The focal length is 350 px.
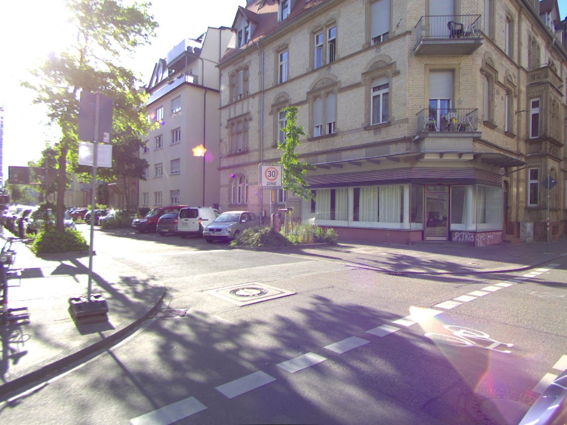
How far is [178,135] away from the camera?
110 feet

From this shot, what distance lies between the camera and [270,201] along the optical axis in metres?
22.8

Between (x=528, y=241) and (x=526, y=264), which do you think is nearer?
(x=526, y=264)

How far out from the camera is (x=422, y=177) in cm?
1527

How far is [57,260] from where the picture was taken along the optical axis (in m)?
9.29

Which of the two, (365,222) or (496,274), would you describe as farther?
(365,222)

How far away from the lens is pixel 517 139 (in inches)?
740

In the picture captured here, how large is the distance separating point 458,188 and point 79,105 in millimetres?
18839

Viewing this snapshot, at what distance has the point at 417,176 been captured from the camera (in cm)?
1521

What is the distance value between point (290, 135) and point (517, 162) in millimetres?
11077

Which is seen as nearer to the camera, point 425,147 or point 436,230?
point 425,147

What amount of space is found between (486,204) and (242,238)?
1217 cm

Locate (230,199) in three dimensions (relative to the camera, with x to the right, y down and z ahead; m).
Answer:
(-4.02, -0.96, 26.36)

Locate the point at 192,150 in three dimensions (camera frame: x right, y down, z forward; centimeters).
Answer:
(-841, -554, 3236)

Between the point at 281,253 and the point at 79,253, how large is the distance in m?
6.30

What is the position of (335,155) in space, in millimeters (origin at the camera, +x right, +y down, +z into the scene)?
(2714, -2906, 18632)

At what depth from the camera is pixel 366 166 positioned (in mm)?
17163

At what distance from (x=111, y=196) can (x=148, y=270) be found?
47322mm

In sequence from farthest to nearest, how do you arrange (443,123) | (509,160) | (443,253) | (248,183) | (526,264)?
(248,183)
(509,160)
(443,123)
(443,253)
(526,264)

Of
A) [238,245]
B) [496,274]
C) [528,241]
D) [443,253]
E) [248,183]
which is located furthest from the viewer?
[248,183]

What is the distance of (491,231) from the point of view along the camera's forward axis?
16094 mm

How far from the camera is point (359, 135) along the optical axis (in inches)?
688

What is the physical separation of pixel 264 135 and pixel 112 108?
18.7m
